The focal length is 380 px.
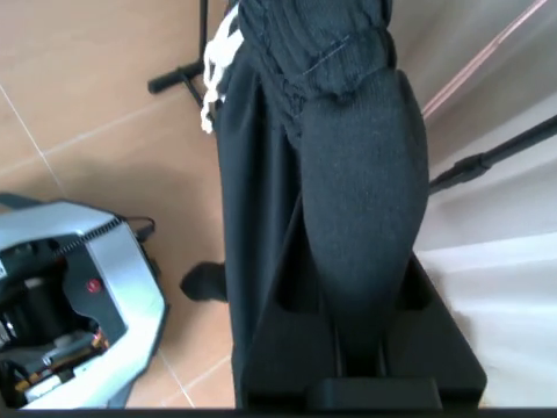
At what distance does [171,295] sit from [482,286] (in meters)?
0.914

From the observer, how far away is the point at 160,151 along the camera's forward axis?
4.208 ft

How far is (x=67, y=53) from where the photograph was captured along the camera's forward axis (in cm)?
129.1

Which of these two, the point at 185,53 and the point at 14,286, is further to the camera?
the point at 185,53

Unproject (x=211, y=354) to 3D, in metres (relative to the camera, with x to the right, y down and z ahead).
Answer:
(-0.203, 0.452, 1.179)

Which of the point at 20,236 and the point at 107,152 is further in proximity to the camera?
the point at 107,152

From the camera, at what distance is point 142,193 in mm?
1245

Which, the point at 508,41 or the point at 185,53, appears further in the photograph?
the point at 185,53

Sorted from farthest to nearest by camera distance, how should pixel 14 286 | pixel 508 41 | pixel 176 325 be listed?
pixel 176 325 > pixel 14 286 > pixel 508 41

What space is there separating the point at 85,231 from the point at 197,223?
0.362 meters

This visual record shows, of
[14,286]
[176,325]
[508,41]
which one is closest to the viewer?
[508,41]

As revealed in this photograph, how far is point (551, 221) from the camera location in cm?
67.8

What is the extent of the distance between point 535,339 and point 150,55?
4.898ft

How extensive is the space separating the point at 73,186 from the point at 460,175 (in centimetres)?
112.4

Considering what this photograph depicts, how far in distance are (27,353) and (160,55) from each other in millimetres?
996

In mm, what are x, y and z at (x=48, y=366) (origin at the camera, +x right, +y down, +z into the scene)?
(-557, 383, 951)

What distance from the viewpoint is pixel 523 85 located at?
622 millimetres

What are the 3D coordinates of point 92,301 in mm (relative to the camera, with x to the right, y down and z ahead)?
(-446, 223, 939)

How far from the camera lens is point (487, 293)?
0.975 m

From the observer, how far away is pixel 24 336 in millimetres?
905

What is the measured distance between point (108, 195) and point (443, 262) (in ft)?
3.460

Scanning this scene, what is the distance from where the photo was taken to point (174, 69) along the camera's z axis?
4.429ft

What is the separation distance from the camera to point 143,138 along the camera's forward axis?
128.1 cm
